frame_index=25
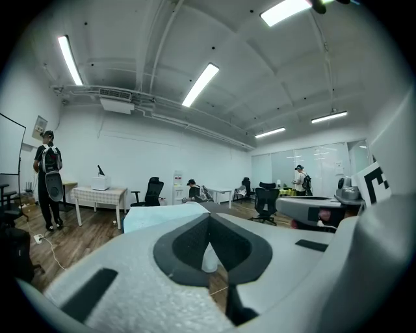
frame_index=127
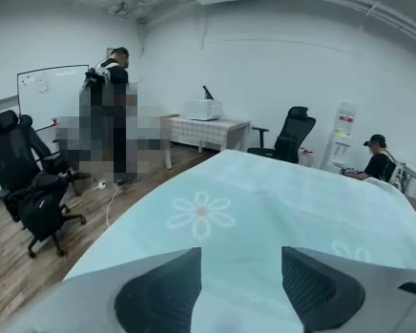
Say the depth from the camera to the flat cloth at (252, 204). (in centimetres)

33 centimeters.

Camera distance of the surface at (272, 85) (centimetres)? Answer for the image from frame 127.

177 centimeters.

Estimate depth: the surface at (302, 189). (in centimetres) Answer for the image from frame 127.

38 centimeters.

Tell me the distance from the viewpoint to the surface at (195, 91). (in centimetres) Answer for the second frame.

243 centimeters.

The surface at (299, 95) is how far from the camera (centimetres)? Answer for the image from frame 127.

162 centimeters.

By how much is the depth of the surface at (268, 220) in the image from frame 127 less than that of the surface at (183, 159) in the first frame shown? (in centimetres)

265 centimeters.

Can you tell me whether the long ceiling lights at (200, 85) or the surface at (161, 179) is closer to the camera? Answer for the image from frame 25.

The long ceiling lights at (200, 85).

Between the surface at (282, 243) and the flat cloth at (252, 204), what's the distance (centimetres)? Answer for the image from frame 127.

12 centimeters.

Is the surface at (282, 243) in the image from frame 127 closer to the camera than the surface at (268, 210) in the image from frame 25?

Yes.

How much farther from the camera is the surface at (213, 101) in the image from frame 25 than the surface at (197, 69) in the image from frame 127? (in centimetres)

49 centimeters.

